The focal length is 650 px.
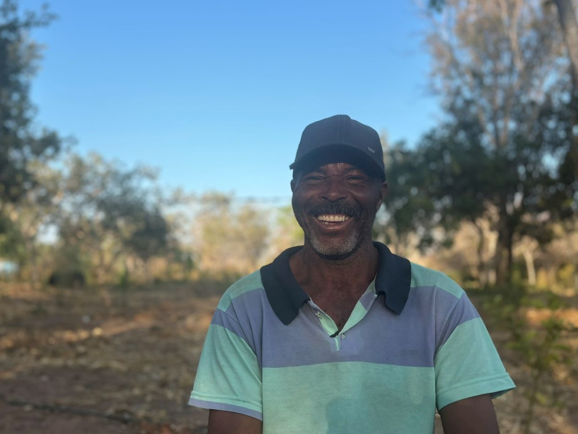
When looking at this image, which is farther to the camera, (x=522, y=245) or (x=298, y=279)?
(x=522, y=245)

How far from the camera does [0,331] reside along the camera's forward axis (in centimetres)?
1137

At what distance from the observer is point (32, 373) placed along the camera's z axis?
7.43 meters

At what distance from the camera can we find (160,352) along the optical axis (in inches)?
382

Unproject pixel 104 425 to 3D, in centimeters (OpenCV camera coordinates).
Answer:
(-151, 170, 523)

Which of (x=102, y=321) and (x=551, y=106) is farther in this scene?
(x=551, y=106)

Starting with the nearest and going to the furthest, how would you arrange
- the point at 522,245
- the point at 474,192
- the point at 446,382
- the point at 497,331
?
1. the point at 446,382
2. the point at 497,331
3. the point at 474,192
4. the point at 522,245

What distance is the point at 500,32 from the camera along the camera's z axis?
77.2ft

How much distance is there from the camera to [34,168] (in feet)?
117

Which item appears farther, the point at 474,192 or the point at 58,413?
the point at 474,192

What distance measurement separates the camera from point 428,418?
198 cm

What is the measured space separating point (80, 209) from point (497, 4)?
25277 mm

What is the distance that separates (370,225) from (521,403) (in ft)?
17.4

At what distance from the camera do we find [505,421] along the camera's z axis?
5.66m

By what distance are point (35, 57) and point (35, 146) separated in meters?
4.08

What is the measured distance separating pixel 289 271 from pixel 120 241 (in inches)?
1527

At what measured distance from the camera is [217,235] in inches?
2415

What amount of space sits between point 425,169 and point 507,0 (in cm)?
670

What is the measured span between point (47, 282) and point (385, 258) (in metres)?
28.5

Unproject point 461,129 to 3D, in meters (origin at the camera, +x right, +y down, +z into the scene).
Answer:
(6.30, -3.23, 24.35)

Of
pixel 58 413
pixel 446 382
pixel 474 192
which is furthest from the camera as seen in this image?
pixel 474 192

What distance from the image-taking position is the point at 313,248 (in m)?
2.18

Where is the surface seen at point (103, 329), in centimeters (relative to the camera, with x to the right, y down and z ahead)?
(-358, 217, 1237)
